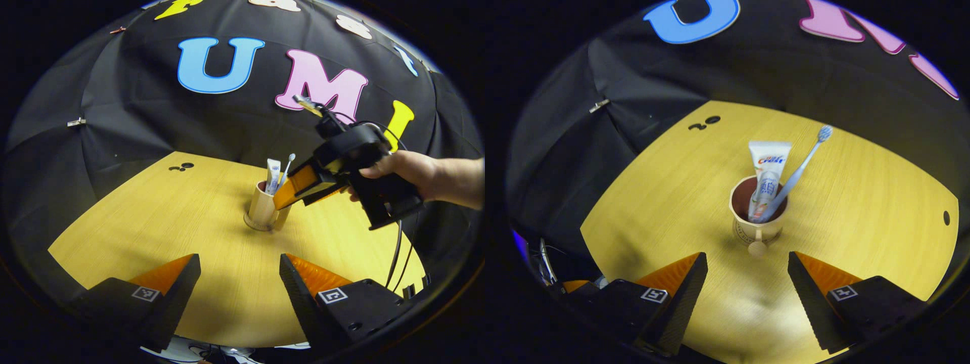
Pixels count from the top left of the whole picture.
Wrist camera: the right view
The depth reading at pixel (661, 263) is twenty-eight centimetres.
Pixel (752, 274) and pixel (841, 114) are forty-six centimetres apart.
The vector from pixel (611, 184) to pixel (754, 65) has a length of sixty centimetres.
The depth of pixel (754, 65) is thirty-one centimetres.
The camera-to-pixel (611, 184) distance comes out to forty-six centimetres.
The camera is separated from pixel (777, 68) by twenty-eight centimetres.
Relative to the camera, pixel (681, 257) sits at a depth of twenty-eight centimetres.
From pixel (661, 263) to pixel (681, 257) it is five centimetres.
